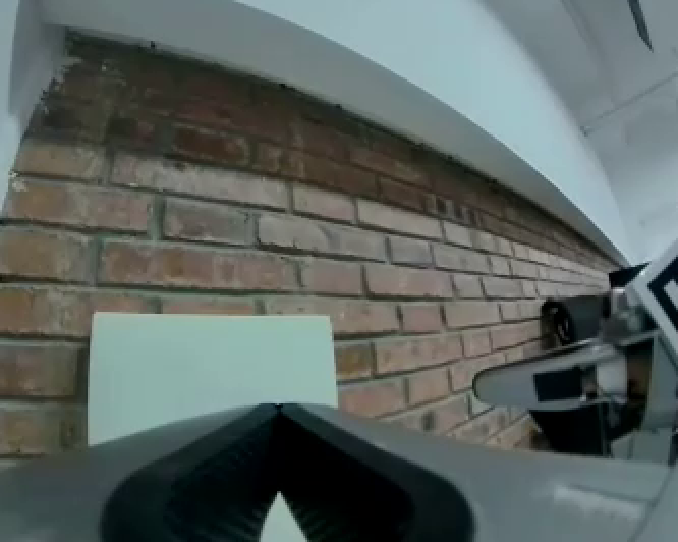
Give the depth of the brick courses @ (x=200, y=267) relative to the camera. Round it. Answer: approx. 32 cm
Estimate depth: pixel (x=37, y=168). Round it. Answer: approx. 22 cm
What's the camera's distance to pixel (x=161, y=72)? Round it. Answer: approx. 33 cm
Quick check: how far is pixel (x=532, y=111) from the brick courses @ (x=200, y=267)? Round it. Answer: approx. 97 cm
